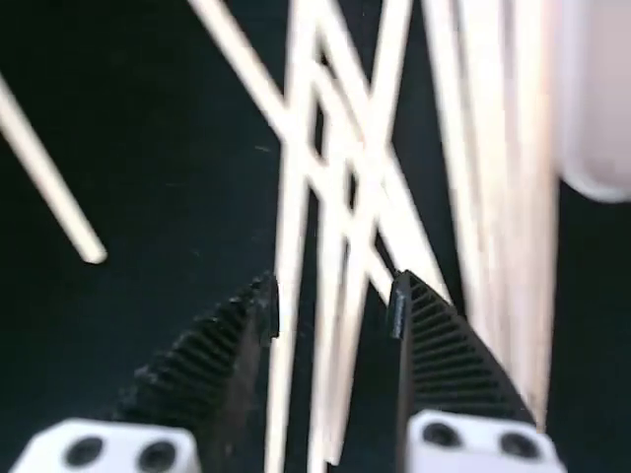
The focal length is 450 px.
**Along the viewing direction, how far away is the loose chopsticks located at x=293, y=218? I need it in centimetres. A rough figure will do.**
Close to 14 cm.

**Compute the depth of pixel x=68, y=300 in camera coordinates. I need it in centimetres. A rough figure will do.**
Its depth is about 15 cm.

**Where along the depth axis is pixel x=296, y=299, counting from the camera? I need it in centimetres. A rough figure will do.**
The depth is 15 cm.

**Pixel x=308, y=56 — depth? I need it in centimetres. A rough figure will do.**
The depth is 13 cm.

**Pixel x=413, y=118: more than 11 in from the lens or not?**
No.

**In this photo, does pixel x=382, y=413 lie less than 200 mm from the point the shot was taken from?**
Yes.

